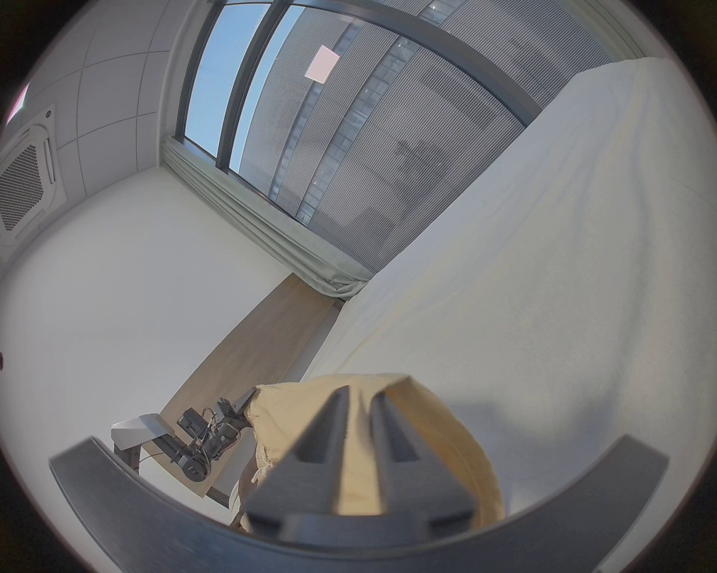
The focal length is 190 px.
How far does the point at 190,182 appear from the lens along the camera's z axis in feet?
4.090

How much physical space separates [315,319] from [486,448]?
1213mm

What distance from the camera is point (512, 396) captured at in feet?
0.441

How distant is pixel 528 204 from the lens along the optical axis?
0.272 m

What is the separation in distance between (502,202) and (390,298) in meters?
0.438

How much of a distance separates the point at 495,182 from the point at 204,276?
1585 mm

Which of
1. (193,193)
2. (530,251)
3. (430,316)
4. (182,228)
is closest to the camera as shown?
(530,251)

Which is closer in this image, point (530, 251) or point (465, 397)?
point (465, 397)

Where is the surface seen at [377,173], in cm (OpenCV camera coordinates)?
(11.8, -65.7, 101.4)

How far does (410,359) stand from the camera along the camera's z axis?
1.059ft

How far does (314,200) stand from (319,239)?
0.282 m

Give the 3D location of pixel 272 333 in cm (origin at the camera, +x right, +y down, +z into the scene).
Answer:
(-50.2, 27.1, 108.8)

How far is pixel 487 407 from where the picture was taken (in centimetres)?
14.9

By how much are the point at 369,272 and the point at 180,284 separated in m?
1.263

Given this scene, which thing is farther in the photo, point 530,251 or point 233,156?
point 233,156

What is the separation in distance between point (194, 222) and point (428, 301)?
1.795 m

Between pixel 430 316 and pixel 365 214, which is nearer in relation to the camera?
pixel 430 316

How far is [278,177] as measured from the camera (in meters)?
1.230

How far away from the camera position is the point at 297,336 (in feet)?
3.764

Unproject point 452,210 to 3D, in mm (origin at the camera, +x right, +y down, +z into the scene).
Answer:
(396, -319, 717)

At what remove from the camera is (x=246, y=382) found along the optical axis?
86.9cm

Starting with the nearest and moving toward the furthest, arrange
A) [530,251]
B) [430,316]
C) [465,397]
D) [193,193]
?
[465,397] → [530,251] → [430,316] → [193,193]

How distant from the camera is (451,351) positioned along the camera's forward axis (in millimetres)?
251
